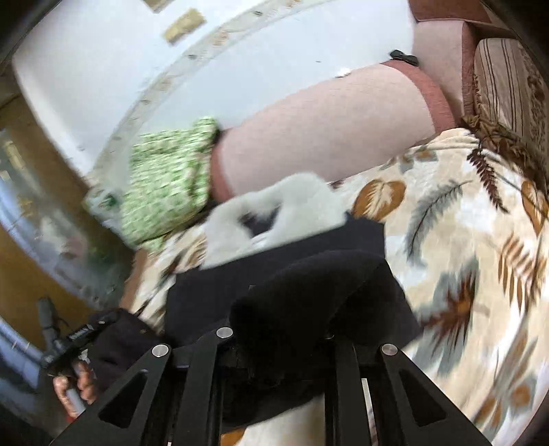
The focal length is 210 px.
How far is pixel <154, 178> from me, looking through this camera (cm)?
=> 60.6 cm.
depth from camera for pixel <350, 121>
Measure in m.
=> 0.446 m.
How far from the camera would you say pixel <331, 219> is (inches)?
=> 13.9 in.
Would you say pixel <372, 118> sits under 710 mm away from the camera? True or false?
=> True.
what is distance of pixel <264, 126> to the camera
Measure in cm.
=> 54.9 cm.
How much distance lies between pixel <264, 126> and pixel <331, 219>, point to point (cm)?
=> 37.0 cm.
